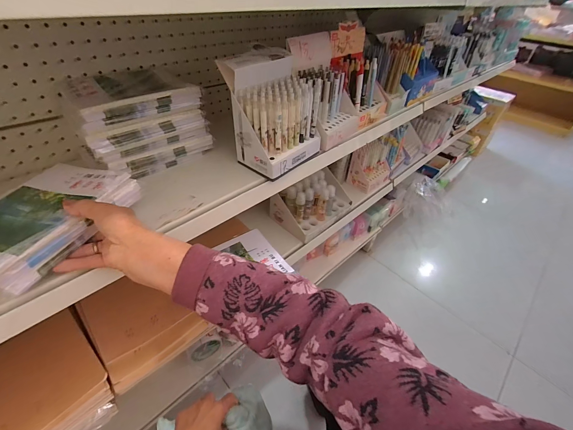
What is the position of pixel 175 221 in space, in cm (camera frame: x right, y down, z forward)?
(-17.0, 1.0, 41.8)

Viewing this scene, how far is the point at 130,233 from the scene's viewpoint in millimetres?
302

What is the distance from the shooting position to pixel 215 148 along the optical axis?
59.1 cm

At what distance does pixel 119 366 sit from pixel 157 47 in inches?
23.42

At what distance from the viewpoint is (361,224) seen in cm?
105.7

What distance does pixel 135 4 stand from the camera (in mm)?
249

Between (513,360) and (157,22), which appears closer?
(157,22)

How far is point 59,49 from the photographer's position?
444 mm

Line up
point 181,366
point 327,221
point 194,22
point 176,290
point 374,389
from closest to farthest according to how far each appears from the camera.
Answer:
1. point 374,389
2. point 176,290
3. point 194,22
4. point 181,366
5. point 327,221

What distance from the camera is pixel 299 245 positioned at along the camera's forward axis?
0.778 m

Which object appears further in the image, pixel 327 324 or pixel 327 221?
pixel 327 221

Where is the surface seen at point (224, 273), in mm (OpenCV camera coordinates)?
(-67, 63, 294)

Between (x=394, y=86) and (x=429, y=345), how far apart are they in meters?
1.008

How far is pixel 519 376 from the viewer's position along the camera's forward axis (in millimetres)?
942

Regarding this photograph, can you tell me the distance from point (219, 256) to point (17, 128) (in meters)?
0.447

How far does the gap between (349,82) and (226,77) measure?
0.339m

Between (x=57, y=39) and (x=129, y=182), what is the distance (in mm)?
277

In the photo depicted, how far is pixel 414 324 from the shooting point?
114.8 centimetres

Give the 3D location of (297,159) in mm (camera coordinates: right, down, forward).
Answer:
(20, -108, 527)

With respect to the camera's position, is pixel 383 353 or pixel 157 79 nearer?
pixel 383 353

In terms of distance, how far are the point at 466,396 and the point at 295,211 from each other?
600mm

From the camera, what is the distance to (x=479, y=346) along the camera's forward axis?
0.987 metres

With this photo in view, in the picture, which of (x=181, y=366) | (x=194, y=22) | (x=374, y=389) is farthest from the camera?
(x=181, y=366)
